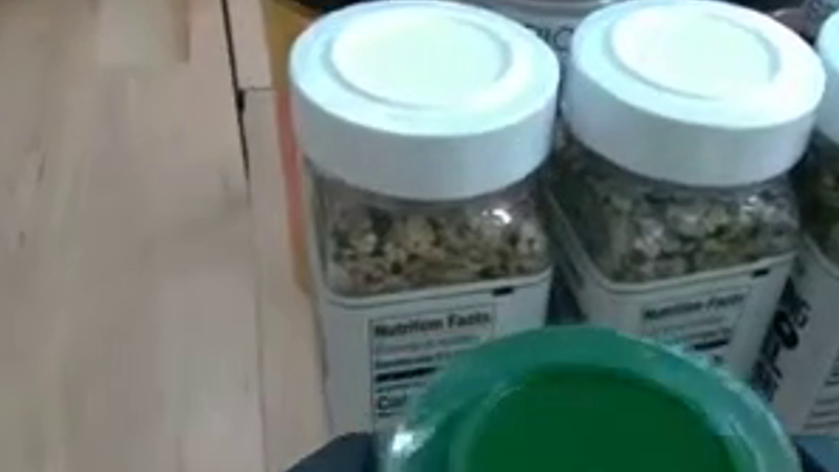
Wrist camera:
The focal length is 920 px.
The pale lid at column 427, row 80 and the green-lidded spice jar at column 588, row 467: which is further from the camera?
the pale lid

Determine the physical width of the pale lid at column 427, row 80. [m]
0.042 meters

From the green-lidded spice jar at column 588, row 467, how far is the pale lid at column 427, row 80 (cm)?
7.9 centimeters

